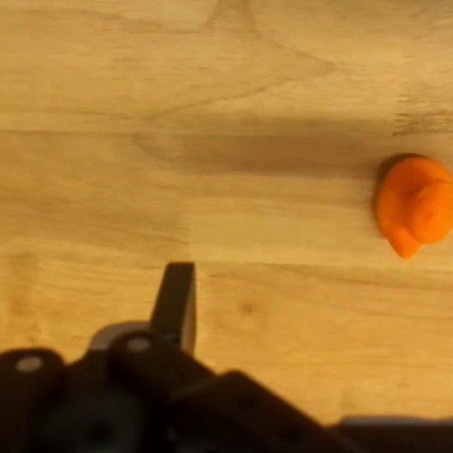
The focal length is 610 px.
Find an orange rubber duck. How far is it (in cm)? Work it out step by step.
Position in the image: (416, 189)
Edge pixels: (394, 163), (436, 241)
Apparent span = √((436 − 394)² + (241 − 163)²) = 89 px
Actual span ≈ 4.6 cm
Distance = focal length × actual span ÷ apparent span = 610 × 4.6 ÷ 89 = 31.5 cm
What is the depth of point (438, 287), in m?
0.348
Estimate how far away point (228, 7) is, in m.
0.295
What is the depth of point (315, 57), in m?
0.301
